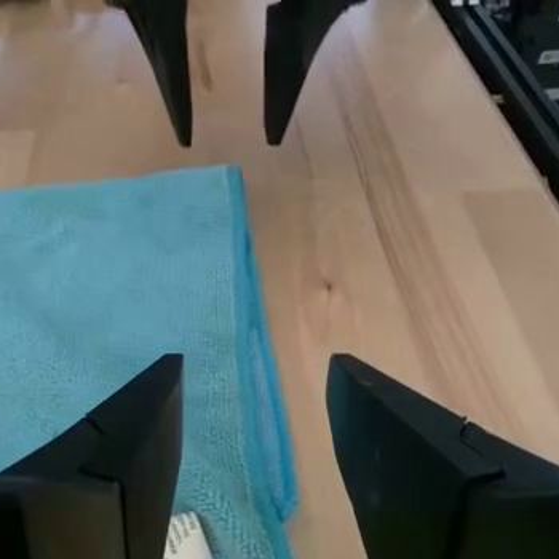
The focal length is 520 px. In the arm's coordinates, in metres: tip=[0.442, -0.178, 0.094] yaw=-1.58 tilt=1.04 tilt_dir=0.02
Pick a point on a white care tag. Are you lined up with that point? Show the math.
White care tag: pixel (184, 550)
Where the gripper would land if lowered straight down: (254, 517)
Error right in the picture ≈ -0.024 m
Error up in the picture ≈ -0.010 m
Picture right, in the arm's axes = (cos(yaw), sin(yaw)) = (cos(-1.58), sin(-1.58)) = (-0.009, -1.000)
Picture up, in the arm's axes = (-sin(yaw), cos(yaw)) = (1.000, -0.009)
Move = error right × picture right + error up × picture up = -0.024 × (-0.009, -1.000) + (-0.010) × (1.000, -0.009) = (-0.010, 0.024) m
New position = tip + move = (0.442, -0.178) + (-0.010, 0.024) = (0.432, -0.154) m
Length of the move = √((-0.010)² + 0.024²) = 0.026 m
Lined up (within 0.02 m)? 0.026 ≥ 0.02, so no
